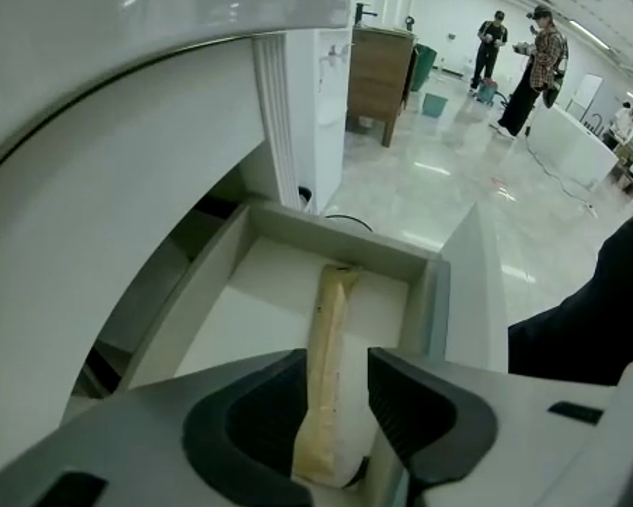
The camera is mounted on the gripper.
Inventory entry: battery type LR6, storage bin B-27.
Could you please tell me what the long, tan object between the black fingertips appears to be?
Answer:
It appears to be a long, slim packet with a tan wrapper.
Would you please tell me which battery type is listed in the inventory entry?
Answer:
The battery type listed is LR6.
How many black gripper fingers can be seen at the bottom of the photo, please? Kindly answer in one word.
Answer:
Two
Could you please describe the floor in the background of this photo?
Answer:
The floor is pale and shiny, with reflections of the lights on it.
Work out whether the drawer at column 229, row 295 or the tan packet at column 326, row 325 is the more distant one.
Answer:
The drawer.
